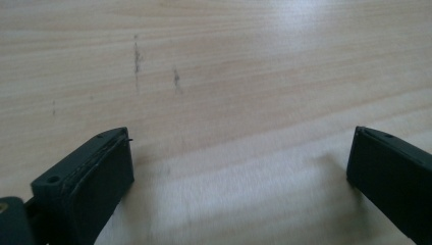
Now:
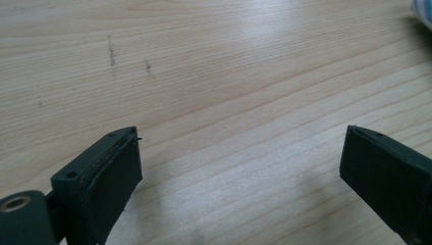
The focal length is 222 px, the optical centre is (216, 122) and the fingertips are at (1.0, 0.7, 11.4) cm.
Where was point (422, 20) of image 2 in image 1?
out of view
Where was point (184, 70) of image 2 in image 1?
[218, 87]
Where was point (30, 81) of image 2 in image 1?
[46, 83]
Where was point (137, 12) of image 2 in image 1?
[169, 11]
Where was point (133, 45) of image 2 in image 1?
[162, 49]
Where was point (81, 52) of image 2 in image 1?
[103, 53]
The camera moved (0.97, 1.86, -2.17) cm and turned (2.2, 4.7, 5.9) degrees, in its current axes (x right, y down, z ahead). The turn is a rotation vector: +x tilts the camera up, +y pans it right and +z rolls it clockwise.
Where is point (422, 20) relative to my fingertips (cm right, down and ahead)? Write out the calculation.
Same point in image 1: out of view, so can't triangulate
Estimated depth ≈ 14.9 cm
Right of the camera = (x - centre x) · depth / focal length = (422 - 216) · 14.9 / 222 = 13.8 cm
Down from the camera = (y - centre y) · depth / focal length = (20 - 122) · 14.9 / 222 = -6.8 cm
Offset = (right, down, depth) - fingertips = (13.8, -6.8, 14.9) - (1.0, 0.7, 11.4) = (12.8, -7.5, 3.5) cm
Between the fingers? no
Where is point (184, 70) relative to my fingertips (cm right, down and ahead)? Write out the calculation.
Same point in image 1: (218, 87)
Lens distortion: small
Corrected for the turn = (218, 87) rotated by (-2.2, -4.7, -5.9) degrees = (197, 96)
Parallax in y = 96 - 70 = 26 px
Pixels from centre = 96 - 122 = -26 px
Depth = (focal length · move down - pixels from centre · move ahead) / parallax = (222 · 1.86 - (-26) · (-2.17)) / 26 = (412.92 - 56.42) / 26 = 356.5 / 26 = 13.7 cm
Right of the camera = (x - centre x) · depth / focal length = (184 - 216) · 13.7 / 222 = -2.0 cm
Down from the camera = (y - centre y) · depth / focal length = (70 - 122) · 13.7 / 222 = -3.2 cm
Offset = (right, down, depth) - fingertips = (-2.0, -3.2, 13.7) - (1.0, 0.7, 11.4) = (-3.0, -3.9, 2.3) cm
Between the fingers? no
